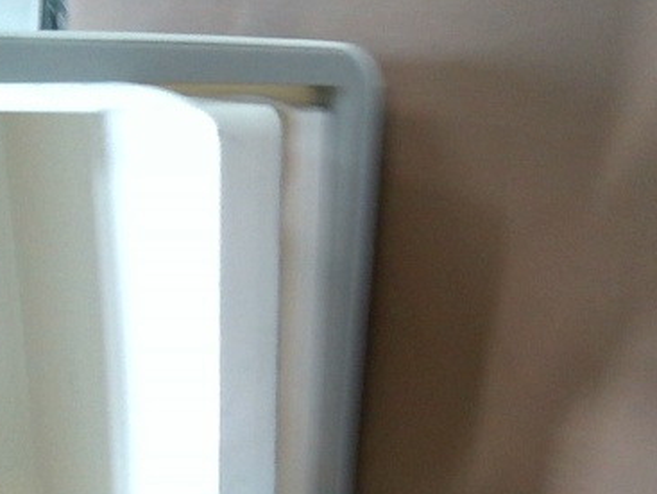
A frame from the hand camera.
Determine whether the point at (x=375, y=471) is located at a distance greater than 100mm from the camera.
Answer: yes
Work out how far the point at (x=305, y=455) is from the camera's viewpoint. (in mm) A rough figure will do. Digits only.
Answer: 254
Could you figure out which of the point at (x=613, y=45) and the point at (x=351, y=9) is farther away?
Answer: point at (x=351, y=9)
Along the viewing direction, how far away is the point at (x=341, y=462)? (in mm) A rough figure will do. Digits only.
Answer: 260
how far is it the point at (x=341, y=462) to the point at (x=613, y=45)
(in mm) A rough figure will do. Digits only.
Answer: 170
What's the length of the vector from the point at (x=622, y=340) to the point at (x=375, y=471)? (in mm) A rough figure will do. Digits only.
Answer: 121
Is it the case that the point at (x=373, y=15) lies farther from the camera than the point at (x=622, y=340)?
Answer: yes
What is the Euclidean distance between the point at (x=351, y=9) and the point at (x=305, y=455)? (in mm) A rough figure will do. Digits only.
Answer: 162
